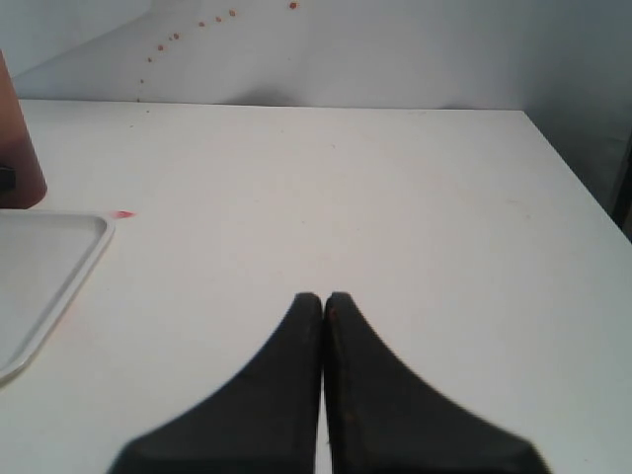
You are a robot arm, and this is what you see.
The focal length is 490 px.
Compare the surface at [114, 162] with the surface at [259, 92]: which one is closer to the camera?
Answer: The surface at [114, 162]
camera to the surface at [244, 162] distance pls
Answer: Approximately 570 millimeters
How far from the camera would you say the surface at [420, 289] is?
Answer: Approximately 391 millimeters
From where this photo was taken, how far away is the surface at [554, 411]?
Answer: Approximately 301 millimeters
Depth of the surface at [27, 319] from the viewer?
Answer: Approximately 355 millimeters
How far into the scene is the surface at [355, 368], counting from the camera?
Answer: Approximately 80 millimeters
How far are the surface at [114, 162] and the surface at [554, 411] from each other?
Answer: Approximately 496 millimeters
